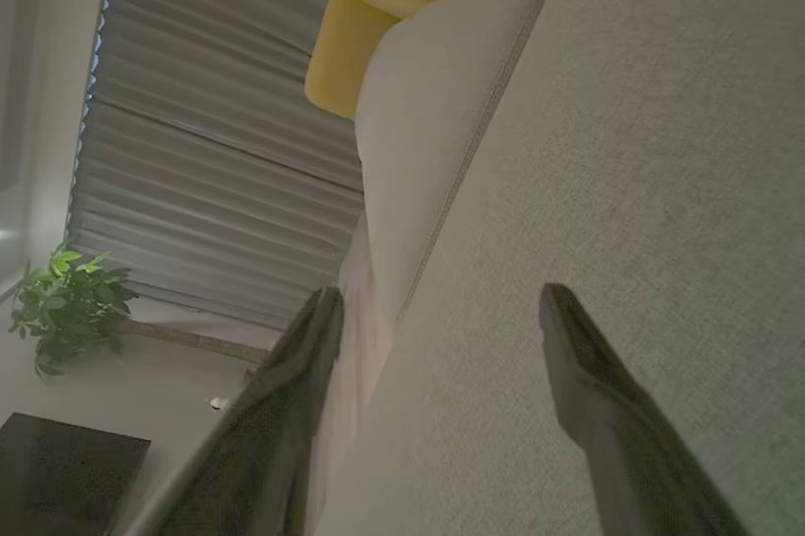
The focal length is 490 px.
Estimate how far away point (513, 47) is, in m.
0.554
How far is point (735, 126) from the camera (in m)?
0.164
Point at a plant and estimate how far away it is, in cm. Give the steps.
Pixel: (62, 302)
Edge pixels: (45, 265), (102, 351)
Span in pixels = √((102 − 45)² + (351 − 265)²) = 103 px
Actual span ≈ 65.4 cm
Distance = focal length × actual span / span in pixels = 490 × 65.4 / 103 = 311.1 cm
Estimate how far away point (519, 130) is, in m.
0.330
